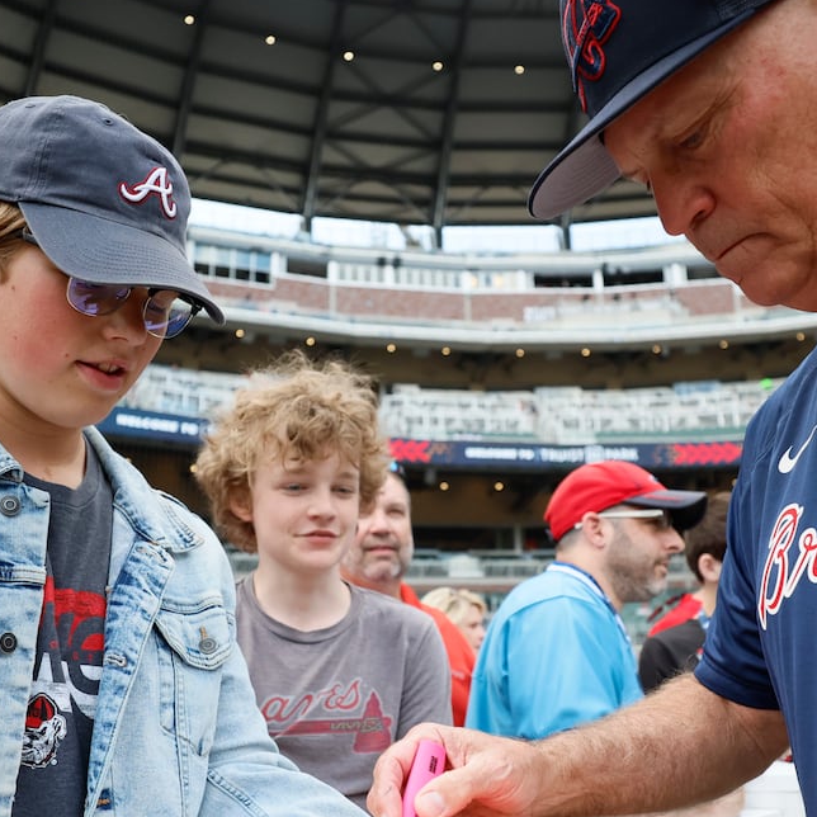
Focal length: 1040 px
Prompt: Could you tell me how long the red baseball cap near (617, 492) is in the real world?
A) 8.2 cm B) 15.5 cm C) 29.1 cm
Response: C

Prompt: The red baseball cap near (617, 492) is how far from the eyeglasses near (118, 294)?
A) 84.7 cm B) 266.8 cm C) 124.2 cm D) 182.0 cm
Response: C

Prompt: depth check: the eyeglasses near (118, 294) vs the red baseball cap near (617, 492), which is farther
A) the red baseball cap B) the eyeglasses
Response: A

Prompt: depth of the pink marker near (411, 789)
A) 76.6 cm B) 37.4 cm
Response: A

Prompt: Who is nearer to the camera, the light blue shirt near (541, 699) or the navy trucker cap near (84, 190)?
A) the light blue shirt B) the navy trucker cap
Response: B

